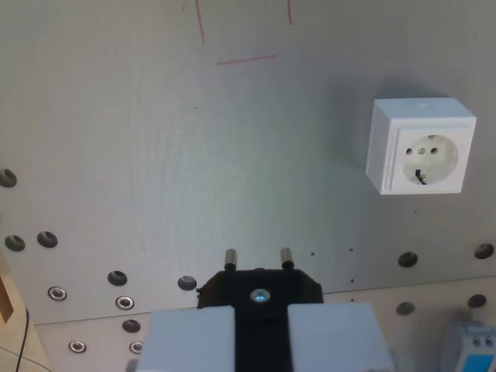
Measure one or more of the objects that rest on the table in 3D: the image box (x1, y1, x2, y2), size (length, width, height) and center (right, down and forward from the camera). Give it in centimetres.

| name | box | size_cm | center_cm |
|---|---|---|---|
| white power socket | [366, 98, 477, 195] | [6.3, 6.1, 5.2] | [12.8, -3.3, 36.2] |

